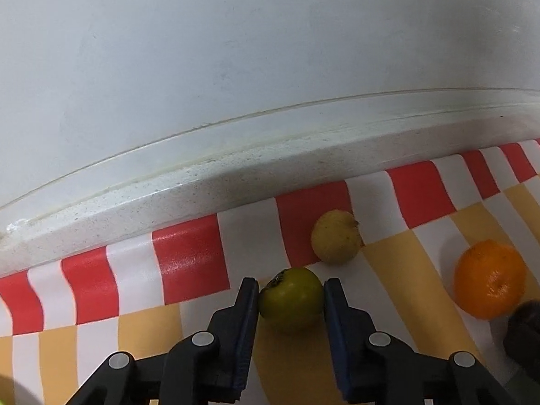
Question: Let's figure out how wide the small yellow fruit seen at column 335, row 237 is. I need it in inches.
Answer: 1.0 inches.

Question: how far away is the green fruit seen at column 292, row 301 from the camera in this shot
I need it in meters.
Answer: 0.112 meters.

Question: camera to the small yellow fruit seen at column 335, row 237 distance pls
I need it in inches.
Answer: 5.4 inches.

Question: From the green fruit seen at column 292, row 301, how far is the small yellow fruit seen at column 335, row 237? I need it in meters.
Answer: 0.041 meters.

